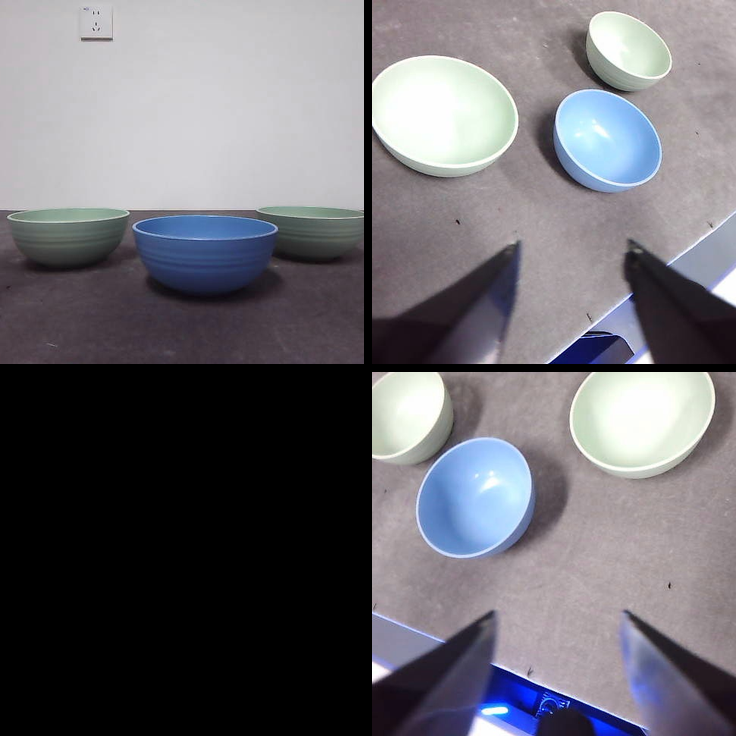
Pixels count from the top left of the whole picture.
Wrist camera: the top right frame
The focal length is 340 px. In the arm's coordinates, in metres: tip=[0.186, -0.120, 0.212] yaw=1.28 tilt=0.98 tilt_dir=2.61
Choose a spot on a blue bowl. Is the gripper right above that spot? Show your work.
Blue bowl: pixel (607, 139)
Going straight down, the gripper lands at: (492, 340)
Error right in the image: about 0.117 m
Error up in the image: about 0.249 m
Image right, in the arm's axes = (cos(yaw), sin(yaw)) = (cos(1.28), sin(1.28)) = (0.287, 0.958)
Image up, in the arm's axes = (-sin(yaw), cos(yaw)) = (-0.958, 0.287)
Move = error right * image right + error up * image up = 0.117 * (0.287, 0.958) + 0.249 * (-0.958, 0.287) = (-0.205, 0.184) m
New position = tip + move = (0.186, -0.120) + (-0.205, 0.184) = (-0.019, 0.064) m
Distance to move = sqrt((-0.205)^2 + 0.184^2) = 0.275 m
Lined up (within 0.02 m)? 0.275 >= 0.02, so no
